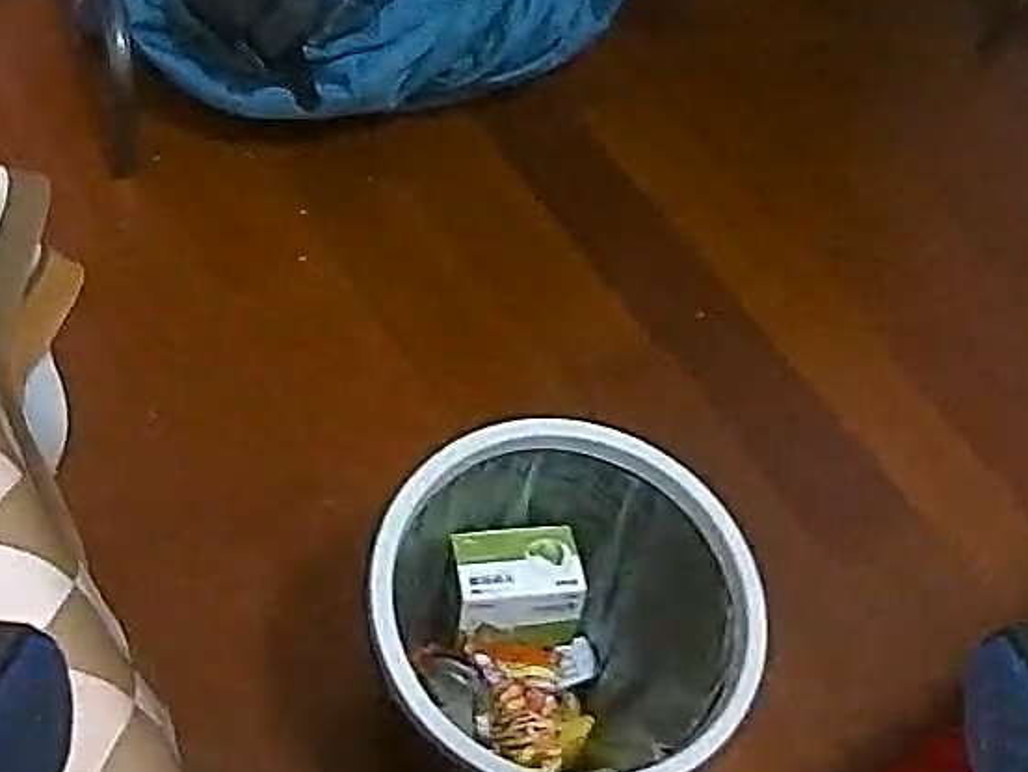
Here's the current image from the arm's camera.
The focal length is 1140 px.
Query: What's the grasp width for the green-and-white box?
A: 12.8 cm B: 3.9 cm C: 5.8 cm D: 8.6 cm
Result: D
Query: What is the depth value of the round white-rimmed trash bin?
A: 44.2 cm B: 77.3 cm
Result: B
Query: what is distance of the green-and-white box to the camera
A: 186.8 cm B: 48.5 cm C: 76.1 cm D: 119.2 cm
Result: C
